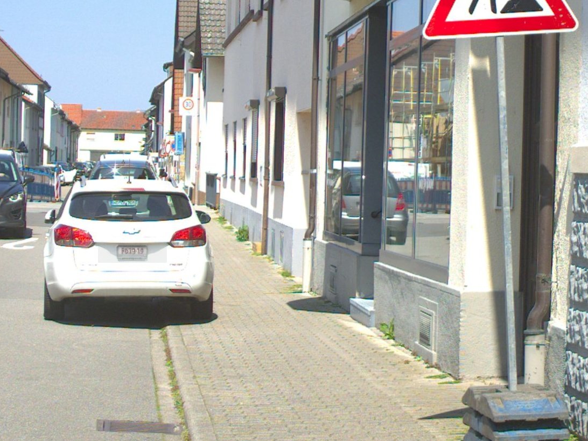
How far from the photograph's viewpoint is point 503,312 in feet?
43.7

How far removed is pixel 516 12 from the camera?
9.71m

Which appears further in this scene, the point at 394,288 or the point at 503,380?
the point at 394,288

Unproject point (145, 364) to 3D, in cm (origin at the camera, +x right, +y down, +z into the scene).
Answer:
(-126, 121, 1556)

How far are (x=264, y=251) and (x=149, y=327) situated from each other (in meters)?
14.4

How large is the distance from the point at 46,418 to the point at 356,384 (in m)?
2.76

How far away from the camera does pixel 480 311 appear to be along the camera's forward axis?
1331 centimetres

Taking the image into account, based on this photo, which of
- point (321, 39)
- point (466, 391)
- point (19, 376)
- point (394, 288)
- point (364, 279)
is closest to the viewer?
point (466, 391)

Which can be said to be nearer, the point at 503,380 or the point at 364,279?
the point at 503,380

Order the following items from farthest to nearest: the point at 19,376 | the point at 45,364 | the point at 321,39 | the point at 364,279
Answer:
1. the point at 321,39
2. the point at 364,279
3. the point at 45,364
4. the point at 19,376

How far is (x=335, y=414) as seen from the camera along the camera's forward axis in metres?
11.9

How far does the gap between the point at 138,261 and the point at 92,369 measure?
12.5 ft

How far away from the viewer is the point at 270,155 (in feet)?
120

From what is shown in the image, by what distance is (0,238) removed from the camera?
36.0m

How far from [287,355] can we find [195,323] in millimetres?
3584

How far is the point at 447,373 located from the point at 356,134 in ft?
24.4

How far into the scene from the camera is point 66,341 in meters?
17.3

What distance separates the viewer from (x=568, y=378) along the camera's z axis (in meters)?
10.4

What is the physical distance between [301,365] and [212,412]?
2.78 meters

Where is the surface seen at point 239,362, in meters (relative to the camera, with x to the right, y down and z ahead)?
(-0.45, 1.17, 15.35)

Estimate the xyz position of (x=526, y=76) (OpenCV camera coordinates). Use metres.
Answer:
(1.67, -1.03, 13.31)

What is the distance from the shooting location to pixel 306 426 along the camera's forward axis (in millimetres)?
11528
